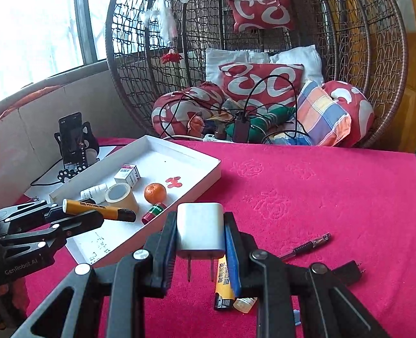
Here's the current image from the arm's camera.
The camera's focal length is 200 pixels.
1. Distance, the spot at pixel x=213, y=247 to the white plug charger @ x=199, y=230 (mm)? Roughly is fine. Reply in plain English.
As the crow flies, the spot at pixel x=213, y=247 to the white plug charger @ x=199, y=230 is 12 mm.
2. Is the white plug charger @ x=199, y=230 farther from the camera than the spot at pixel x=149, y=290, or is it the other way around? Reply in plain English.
Between the white plug charger @ x=199, y=230 and the spot at pixel x=149, y=290, the more distant from the lens is the white plug charger @ x=199, y=230.
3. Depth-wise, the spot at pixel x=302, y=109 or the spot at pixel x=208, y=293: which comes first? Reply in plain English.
Of the spot at pixel x=302, y=109 and the spot at pixel x=208, y=293, the one in front from the camera's view is the spot at pixel x=208, y=293.
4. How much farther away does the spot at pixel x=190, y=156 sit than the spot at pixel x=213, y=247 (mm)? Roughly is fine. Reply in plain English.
Relative to the spot at pixel x=213, y=247, the spot at pixel x=190, y=156 is further back by 334 mm.
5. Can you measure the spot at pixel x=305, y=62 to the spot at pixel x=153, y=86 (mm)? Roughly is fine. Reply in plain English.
The 3D distance between the spot at pixel x=305, y=62 and the spot at pixel x=153, y=86 comes to 674 mm.
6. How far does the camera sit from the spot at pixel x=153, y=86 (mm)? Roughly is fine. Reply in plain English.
The distance between the camera and the spot at pixel x=153, y=86 comes out to 712 mm.
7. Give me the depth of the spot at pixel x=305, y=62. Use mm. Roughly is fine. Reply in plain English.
The image puts the spot at pixel x=305, y=62 at a depth of 720 mm.
